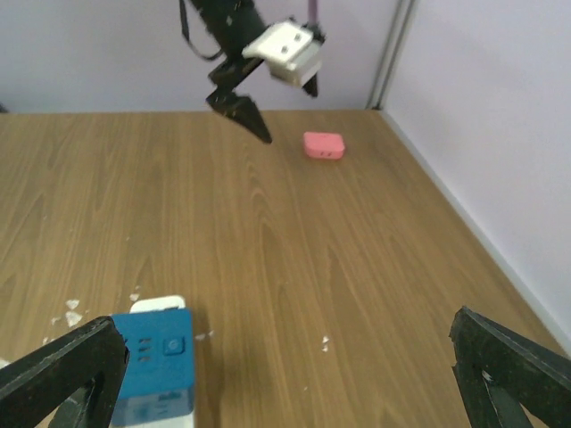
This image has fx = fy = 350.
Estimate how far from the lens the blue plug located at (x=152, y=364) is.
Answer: 9.1 inches
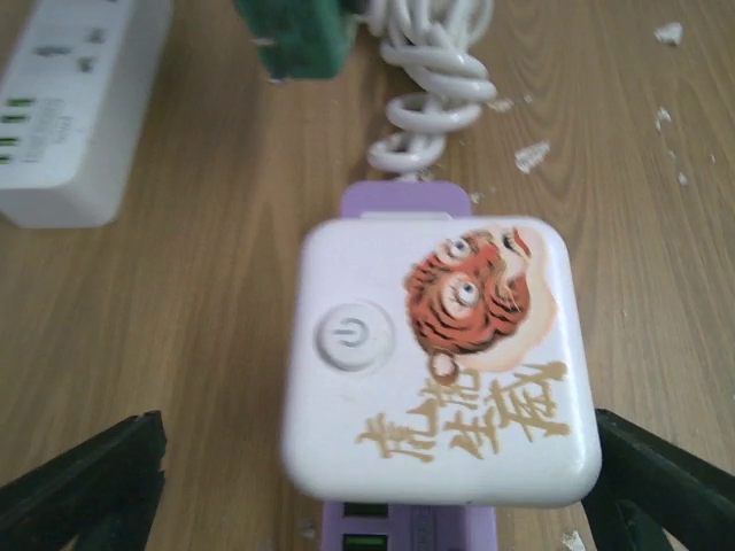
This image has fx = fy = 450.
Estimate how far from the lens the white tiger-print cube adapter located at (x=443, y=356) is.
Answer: 3.3 inches
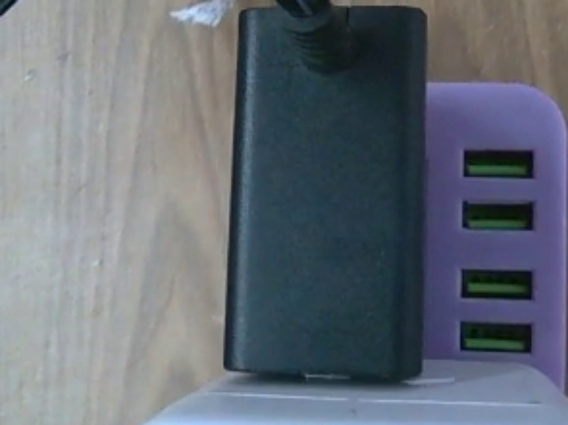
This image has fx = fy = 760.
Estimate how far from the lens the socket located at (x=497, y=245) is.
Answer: 5.3 inches
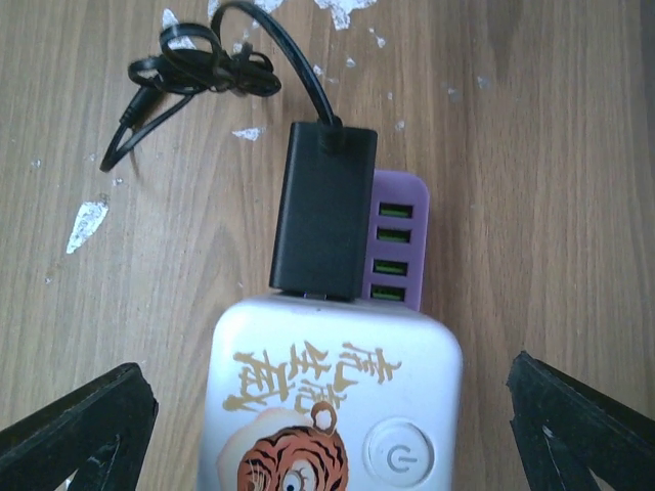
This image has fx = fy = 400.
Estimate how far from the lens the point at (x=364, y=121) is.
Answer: 7.4 inches
